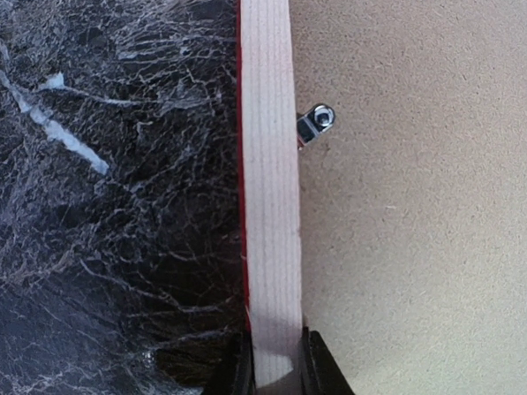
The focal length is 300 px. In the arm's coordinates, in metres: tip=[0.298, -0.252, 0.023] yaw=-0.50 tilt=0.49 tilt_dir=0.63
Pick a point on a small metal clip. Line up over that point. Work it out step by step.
Small metal clip: at (317, 121)
Spot straight below the gripper: (276, 344)
Gap right in the image ≈ 0.016 m
Gap up in the image ≈ 0.076 m
Image right, in the arm's axes = (cos(yaw), sin(yaw)) = (cos(-0.50), sin(-0.50)) = (0.878, -0.479)
Image up, in the arm's axes = (-sin(yaw), cos(yaw)) = (0.479, 0.878)
Move = gap right · image right + gap up · image up = 0.016 · (0.878, -0.479) + 0.076 · (0.479, 0.878) = (0.050, 0.059) m
Goal = tip + move = (0.298, -0.252) + (0.050, 0.059) = (0.348, -0.193) m
Length of the move = √(0.050² + 0.059²) = 0.077 m
Already lined up (within 0.02 m)? 0.077 ≥ 0.02, so no
